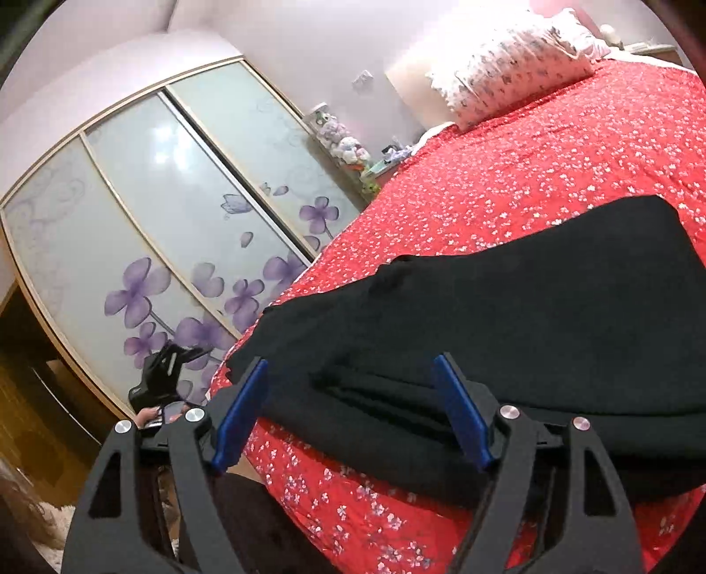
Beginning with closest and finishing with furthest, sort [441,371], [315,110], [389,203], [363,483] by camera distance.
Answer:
[441,371]
[363,483]
[389,203]
[315,110]

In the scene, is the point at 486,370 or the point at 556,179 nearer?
the point at 486,370

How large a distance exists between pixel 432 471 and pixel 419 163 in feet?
3.704

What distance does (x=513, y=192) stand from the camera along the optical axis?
341 mm

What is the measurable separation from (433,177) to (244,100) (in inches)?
82.11

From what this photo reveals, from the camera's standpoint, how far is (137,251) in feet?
4.286

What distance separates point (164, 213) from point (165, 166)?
0.366 m

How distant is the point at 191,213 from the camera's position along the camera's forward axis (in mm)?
1559

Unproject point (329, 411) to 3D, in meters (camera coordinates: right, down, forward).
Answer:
(-0.020, 0.103, 0.209)

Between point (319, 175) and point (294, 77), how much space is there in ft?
3.290

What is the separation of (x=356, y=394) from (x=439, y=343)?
0.248ft

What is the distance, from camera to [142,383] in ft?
0.976

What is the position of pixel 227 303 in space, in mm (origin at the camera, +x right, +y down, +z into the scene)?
(-830, 113, 1662)

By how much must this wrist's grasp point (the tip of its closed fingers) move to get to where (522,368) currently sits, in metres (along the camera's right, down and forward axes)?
(0.101, 0.013, 0.008)

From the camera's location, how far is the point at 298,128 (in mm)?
2142

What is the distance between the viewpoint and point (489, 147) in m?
0.611

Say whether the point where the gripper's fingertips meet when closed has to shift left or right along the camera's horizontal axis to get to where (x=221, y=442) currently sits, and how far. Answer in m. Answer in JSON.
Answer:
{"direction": "left", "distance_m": 0.041}

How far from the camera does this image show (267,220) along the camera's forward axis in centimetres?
189.6

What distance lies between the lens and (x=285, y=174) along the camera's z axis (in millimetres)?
2014

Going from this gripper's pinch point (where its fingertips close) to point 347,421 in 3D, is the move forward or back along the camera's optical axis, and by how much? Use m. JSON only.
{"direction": "forward", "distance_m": 0.059}

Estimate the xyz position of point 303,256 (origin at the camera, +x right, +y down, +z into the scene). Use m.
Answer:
(-0.377, -0.231, 2.041)

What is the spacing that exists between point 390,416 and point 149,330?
1.739 meters

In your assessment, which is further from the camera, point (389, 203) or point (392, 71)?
point (392, 71)

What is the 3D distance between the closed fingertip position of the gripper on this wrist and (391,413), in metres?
0.067

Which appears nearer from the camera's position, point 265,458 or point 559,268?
point 559,268

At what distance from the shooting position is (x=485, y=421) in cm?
7.1

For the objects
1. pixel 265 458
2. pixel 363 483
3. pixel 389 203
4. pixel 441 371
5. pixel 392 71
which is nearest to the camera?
pixel 441 371
